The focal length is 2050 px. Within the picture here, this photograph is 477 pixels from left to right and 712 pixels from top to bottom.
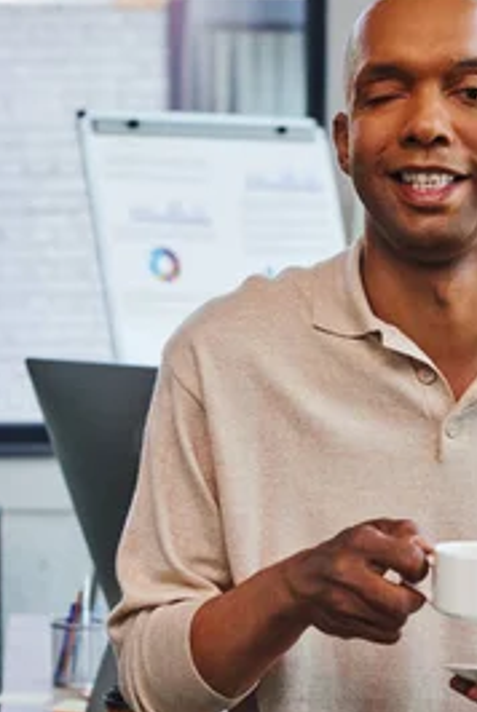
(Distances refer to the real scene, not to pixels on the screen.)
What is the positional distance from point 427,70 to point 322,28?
3.68 meters

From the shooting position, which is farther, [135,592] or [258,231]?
[258,231]

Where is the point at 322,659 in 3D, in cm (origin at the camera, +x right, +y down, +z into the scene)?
(7, 24, 158)

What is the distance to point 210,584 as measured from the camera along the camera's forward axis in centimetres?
164

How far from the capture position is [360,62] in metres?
1.70

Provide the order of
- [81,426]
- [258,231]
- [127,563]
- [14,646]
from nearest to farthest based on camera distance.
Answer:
[127,563] < [81,426] < [14,646] < [258,231]

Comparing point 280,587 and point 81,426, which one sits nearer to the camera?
point 280,587

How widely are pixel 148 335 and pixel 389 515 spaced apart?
256 cm

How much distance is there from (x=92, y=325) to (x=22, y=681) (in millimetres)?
2720

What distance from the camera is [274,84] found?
5381mm

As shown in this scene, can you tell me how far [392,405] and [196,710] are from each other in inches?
11.3

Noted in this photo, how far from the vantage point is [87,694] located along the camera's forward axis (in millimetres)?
2547

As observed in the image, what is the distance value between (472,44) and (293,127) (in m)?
2.85

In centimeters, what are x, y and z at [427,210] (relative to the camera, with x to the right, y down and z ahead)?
(15, -12, 166)

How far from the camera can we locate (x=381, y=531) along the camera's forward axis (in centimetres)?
145

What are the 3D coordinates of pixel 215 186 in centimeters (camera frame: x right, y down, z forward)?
(-5, -36, 437)

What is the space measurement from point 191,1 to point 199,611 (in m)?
3.99

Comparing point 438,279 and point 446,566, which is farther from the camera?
point 438,279

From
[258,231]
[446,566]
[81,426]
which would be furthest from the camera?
[258,231]

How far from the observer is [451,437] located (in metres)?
1.61

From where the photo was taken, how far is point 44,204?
17.5 ft

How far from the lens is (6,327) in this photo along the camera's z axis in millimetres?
5340

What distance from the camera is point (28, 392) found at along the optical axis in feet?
17.5
